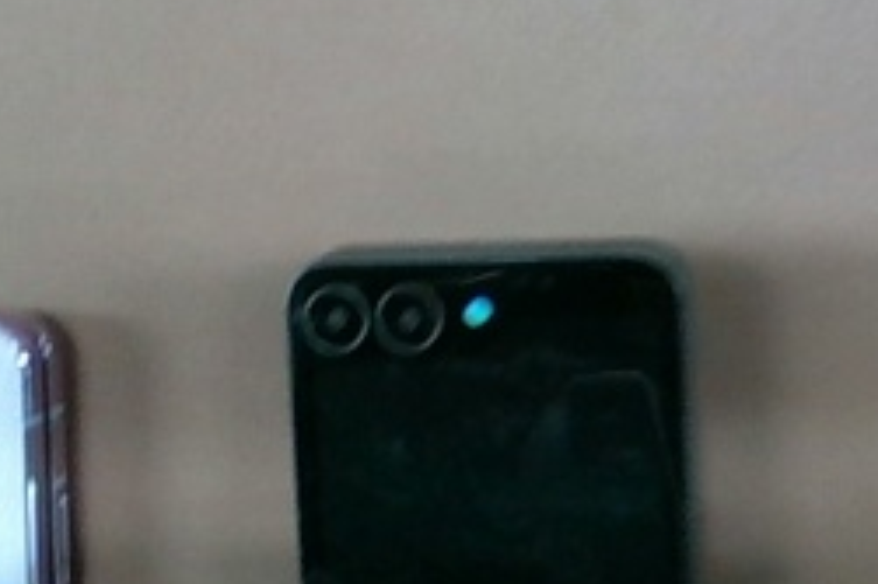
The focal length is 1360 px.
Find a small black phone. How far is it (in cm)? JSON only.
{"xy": [494, 393], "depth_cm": 23.6}
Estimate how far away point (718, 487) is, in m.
0.25
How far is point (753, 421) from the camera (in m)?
0.25
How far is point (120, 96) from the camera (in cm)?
25.6
